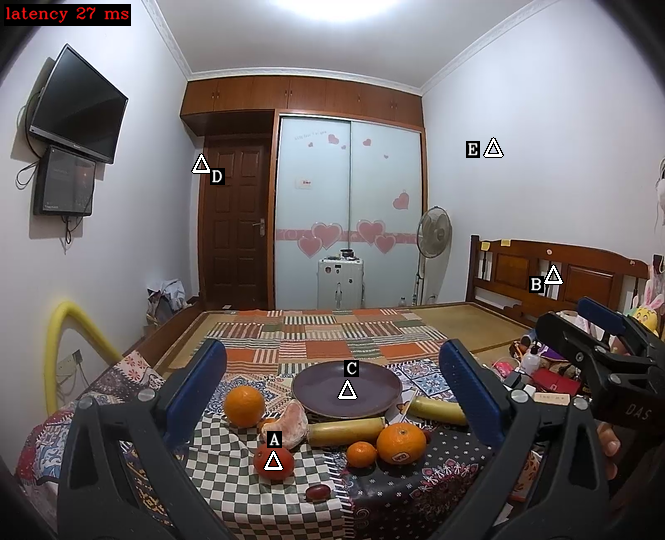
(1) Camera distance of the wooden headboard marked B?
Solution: approximately 104 centimetres
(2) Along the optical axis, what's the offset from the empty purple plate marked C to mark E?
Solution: approximately 99 centimetres
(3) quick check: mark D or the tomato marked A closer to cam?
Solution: the tomato marked A
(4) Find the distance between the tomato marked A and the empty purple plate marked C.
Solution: approximately 23 centimetres
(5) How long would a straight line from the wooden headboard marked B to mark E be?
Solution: approximately 99 centimetres
